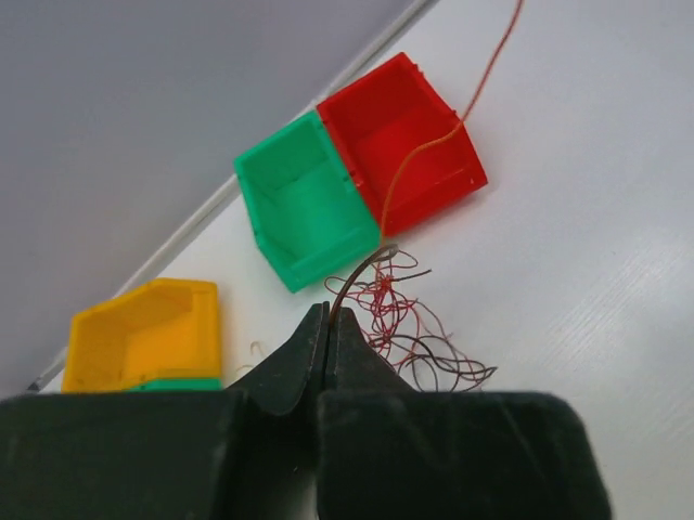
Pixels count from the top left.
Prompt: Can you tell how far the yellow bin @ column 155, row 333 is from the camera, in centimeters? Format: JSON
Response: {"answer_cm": 55.9}

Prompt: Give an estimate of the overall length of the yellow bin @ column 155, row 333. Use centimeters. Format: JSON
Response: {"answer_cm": 18.4}

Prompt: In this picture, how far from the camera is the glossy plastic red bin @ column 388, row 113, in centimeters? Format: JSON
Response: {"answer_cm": 52.8}

